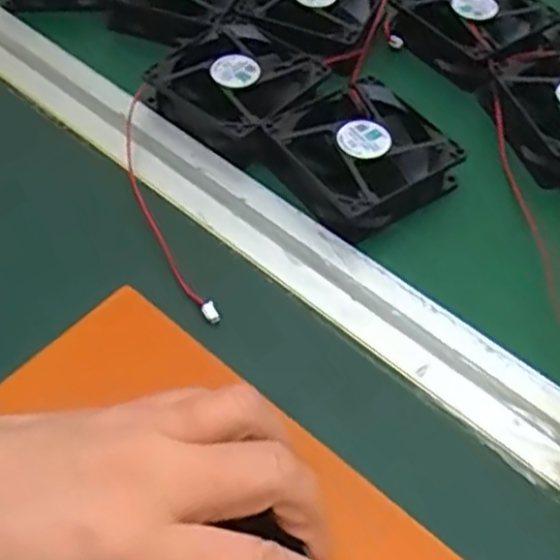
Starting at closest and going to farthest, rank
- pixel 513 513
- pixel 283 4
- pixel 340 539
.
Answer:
pixel 340 539 → pixel 513 513 → pixel 283 4

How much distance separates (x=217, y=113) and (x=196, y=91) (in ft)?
0.079

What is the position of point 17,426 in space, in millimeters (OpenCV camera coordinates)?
(-81, 46, 239)

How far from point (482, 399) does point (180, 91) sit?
0.789 feet

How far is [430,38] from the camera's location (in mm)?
474

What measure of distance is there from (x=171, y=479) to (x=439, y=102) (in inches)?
12.03

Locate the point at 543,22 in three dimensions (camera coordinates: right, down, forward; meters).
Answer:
(0.164, -0.160, 0.482)

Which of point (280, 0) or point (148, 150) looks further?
point (280, 0)

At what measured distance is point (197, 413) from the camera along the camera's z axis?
0.245 m

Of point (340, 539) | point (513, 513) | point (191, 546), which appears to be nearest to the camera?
point (191, 546)

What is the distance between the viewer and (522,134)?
0.436 meters

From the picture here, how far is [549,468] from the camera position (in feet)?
1.076

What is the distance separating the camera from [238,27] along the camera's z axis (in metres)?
0.459

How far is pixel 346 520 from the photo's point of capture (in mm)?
262

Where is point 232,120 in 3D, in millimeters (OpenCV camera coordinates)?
(-26, -86, 415)

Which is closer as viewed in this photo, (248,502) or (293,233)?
(248,502)

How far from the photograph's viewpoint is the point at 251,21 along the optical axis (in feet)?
1.522

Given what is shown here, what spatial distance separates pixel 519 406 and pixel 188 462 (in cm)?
17.2

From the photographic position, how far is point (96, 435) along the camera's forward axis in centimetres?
23.3

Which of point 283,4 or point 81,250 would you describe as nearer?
point 283,4

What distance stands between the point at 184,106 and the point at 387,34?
0.478 ft

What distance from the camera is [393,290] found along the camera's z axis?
0.375 m

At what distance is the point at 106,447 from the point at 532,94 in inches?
12.91
